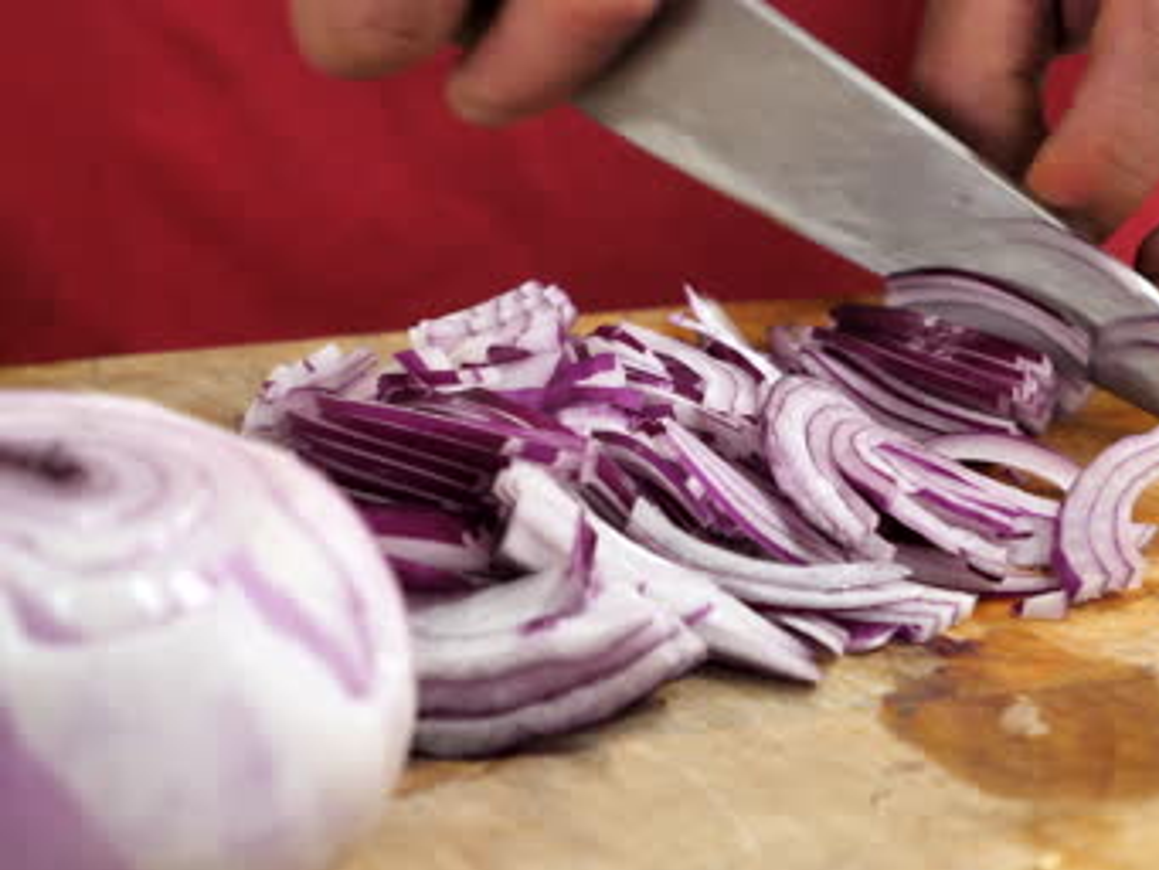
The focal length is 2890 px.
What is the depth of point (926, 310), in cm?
60.2
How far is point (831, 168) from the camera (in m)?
0.568
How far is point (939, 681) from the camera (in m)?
0.493
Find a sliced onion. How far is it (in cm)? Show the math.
Pixel: (647, 572)
Edge pixels: (497, 487), (817, 677)
Size in pixels = √((817 - 497)² + (677 - 487)²) = 372 px
Real size ≈ 6.3 cm
Depth = focal length · real size / size in pixels = 2890 · 6.3 / 372 = 48.9 cm
